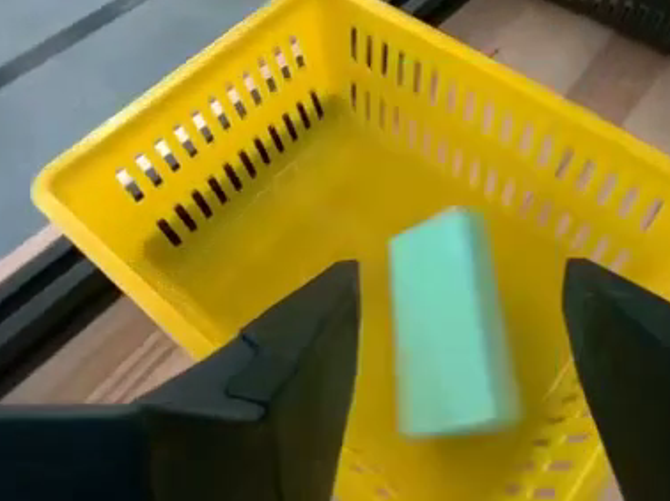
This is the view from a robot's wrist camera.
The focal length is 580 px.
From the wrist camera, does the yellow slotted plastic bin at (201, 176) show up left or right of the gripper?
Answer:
left
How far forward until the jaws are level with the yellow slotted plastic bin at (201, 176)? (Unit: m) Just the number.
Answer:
0.081
